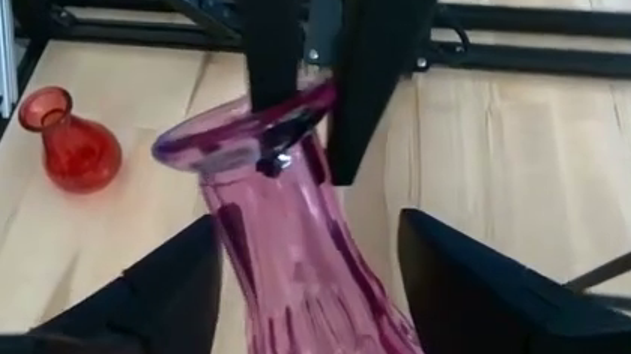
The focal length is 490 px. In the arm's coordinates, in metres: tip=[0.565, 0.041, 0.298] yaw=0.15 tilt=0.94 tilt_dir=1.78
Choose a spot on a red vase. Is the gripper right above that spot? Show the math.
Red vase: pixel (83, 150)
Where the gripper would land: (312, 231)
Error right in the image ≈ -0.193 m
Error up in the image ≈ 0.189 m
Image right, in the arm's axes = (cos(yaw), sin(yaw)) = (cos(0.15), sin(0.15)) = (0.989, 0.149)
Image up, in the arm's axes = (-sin(yaw), cos(yaw)) = (-0.149, 0.989)
Move = error right × image right + error up × image up = -0.193 × (0.989, 0.149) + 0.189 × (-0.149, 0.989) = (-0.219, 0.158) m
Goal = tip + move = (0.565, 0.041) + (-0.219, 0.158) = (0.346, 0.199) m
Length of the move = √((-0.219)² + 0.158²) = 0.270 m
Lined up (within 0.02 m)? 0.270 ≥ 0.02, so no
